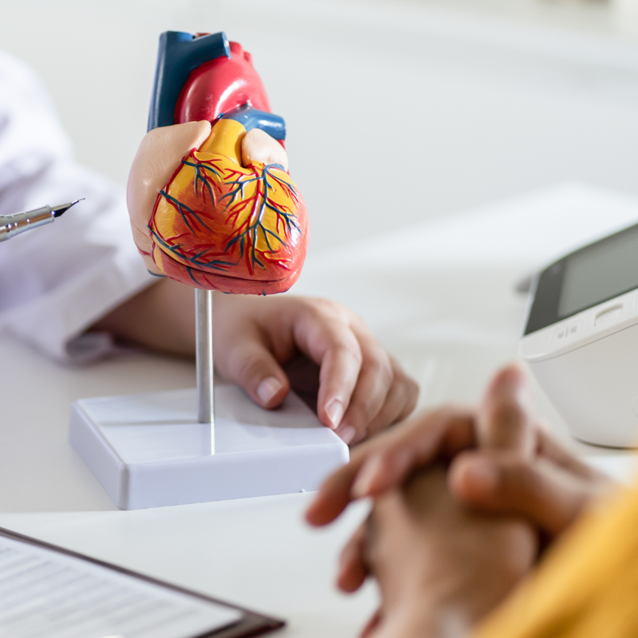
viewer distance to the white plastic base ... 738 mm.
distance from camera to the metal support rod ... 773 mm.
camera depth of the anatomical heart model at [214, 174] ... 698 mm.
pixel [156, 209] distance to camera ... 711 mm.
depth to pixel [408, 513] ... 509 mm.
